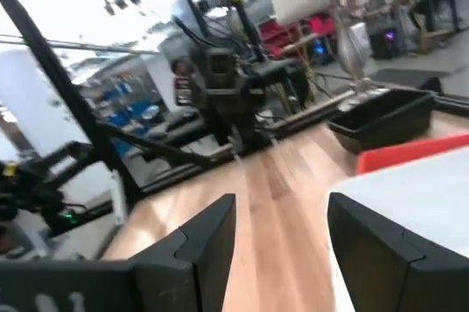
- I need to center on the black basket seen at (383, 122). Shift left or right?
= right
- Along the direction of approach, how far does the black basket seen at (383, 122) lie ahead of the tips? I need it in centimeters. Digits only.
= 35.7
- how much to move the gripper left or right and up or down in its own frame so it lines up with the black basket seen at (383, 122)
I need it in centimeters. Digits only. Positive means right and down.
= (20.1, 5.3)
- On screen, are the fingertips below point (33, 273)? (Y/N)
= N
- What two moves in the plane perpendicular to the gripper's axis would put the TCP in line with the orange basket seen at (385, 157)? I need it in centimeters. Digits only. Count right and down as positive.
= (15.3, 6.8)
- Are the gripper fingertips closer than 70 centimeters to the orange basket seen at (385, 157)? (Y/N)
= Y
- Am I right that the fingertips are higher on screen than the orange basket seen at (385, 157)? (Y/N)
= N
